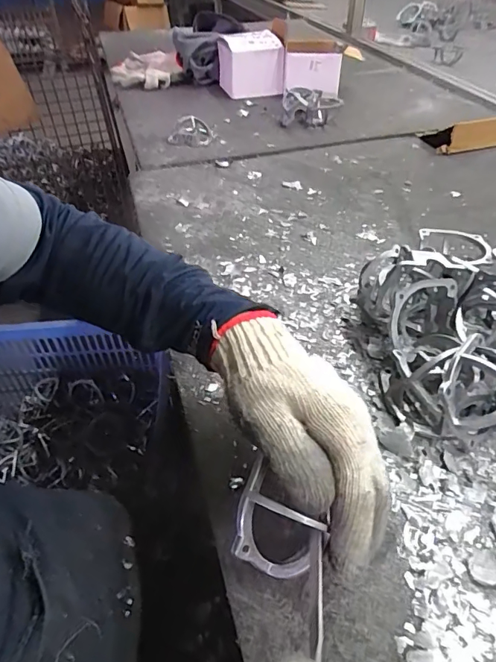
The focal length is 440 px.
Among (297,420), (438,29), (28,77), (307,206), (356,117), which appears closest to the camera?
(297,420)

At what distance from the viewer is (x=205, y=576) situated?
0.488 m

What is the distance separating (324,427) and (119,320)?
19.4 cm

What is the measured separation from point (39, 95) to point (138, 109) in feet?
4.824

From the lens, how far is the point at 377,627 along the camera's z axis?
29.1 centimetres

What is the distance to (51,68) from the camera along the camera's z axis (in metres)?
2.118

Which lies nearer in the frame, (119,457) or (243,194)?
(243,194)

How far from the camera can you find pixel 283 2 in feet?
7.063

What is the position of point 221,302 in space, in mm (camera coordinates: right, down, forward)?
(-20, -22, 337)

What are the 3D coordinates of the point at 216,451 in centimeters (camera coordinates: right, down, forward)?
(-2.8, 10.5, 38.7)

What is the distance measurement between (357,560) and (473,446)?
18.1cm

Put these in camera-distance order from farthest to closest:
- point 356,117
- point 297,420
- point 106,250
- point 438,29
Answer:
point 438,29, point 356,117, point 106,250, point 297,420

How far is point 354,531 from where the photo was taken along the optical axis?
0.261 metres

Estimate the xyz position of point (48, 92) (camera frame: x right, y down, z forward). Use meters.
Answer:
(-0.959, -1.145, 2.132)

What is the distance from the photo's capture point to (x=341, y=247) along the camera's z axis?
628mm

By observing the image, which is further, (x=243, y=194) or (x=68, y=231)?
(x=243, y=194)

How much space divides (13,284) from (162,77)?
1.011m

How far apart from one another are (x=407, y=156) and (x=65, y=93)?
191.9 cm

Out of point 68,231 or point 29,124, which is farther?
point 29,124

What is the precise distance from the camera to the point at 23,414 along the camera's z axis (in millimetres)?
1125

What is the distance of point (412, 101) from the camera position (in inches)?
44.79

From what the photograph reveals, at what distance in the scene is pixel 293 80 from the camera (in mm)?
1125

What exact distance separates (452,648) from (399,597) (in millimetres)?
39
